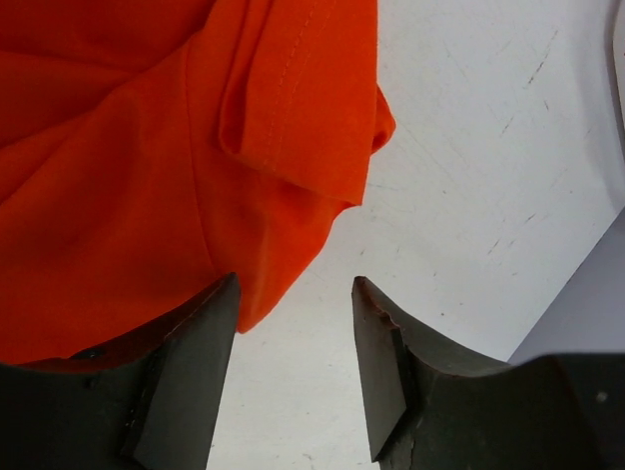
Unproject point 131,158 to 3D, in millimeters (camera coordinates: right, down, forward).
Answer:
(-57, -24, 122)

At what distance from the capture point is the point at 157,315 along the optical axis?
0.15 m

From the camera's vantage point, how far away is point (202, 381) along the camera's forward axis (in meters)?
0.10

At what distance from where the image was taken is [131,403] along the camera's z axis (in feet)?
0.20

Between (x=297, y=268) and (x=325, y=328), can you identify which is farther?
(x=325, y=328)

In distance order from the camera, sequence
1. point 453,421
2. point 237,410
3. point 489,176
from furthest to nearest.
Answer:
point 489,176, point 237,410, point 453,421

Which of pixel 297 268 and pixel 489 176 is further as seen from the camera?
pixel 489 176

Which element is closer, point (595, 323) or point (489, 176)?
point (489, 176)

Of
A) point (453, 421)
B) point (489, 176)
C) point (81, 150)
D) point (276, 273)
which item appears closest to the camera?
point (453, 421)

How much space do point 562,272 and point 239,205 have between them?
0.41m

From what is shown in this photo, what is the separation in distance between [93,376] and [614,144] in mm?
431

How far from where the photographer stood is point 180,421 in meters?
0.08

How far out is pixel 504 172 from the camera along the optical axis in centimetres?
28.0

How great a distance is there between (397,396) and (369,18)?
12.7 centimetres

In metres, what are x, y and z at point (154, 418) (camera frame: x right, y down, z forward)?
(-0.028, 0.033, 0.069)

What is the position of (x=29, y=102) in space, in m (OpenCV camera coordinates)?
(-0.082, -0.038, 0.112)

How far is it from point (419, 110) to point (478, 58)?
46 millimetres

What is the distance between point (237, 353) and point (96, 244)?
119 mm

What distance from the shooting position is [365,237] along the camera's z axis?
0.24 m

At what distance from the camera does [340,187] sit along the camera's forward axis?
0.17m

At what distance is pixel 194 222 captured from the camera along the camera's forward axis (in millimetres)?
135

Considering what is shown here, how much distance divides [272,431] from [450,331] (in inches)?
6.98

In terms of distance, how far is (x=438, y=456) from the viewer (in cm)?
6.2
